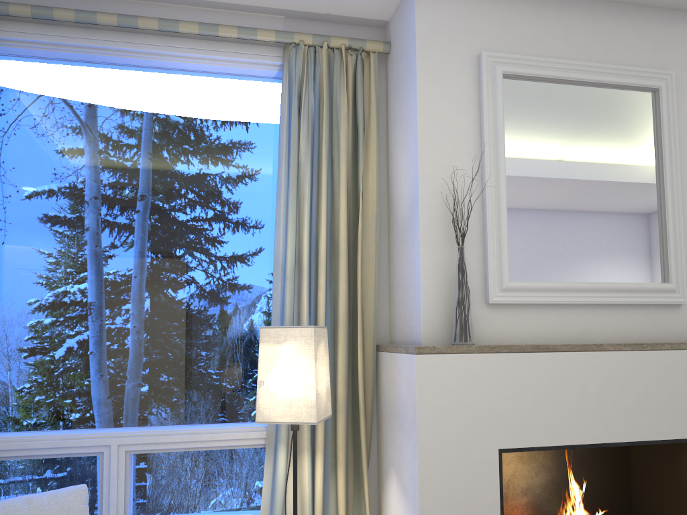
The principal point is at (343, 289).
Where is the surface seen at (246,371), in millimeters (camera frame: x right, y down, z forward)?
(-394, 332, 2413)

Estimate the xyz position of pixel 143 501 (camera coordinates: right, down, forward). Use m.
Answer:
(-0.75, 0.80, 2.23)

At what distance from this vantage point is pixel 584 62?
2.30m

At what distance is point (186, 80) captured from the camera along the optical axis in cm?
245

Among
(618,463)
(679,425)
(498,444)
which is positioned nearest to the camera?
(498,444)

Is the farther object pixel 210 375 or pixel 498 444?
pixel 210 375

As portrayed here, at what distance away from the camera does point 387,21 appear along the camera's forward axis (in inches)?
99.4

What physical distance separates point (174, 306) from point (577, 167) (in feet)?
5.45

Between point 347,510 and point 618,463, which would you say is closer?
point 347,510

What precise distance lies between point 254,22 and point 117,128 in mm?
710

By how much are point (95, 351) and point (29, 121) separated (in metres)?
0.93

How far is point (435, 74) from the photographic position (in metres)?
2.19

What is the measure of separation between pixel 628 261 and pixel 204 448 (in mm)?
1792

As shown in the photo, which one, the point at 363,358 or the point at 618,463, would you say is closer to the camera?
the point at 363,358

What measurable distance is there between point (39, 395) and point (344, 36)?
6.22 feet

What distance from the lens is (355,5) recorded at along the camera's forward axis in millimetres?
2393

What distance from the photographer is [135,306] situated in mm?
2337

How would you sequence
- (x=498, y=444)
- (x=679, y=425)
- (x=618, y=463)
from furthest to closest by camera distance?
(x=618, y=463) → (x=679, y=425) → (x=498, y=444)

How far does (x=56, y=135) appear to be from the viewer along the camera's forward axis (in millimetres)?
2322

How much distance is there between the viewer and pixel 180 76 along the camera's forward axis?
2.45 metres

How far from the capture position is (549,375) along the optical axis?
2086mm

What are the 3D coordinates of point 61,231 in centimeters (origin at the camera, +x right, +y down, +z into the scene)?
(-109, -23, 230)

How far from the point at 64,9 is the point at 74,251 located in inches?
35.3
